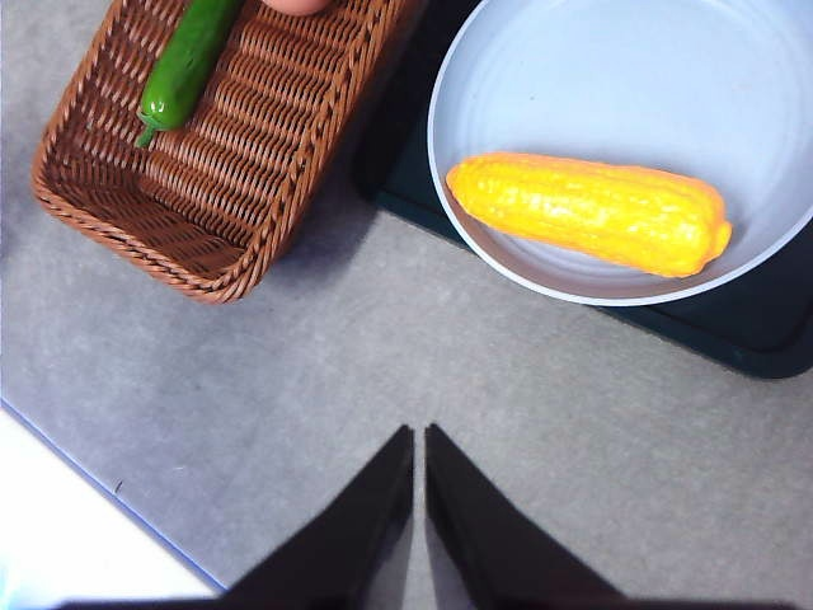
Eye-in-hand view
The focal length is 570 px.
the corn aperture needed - 4 centimeters
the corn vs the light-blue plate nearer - The corn
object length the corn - 14 centimeters
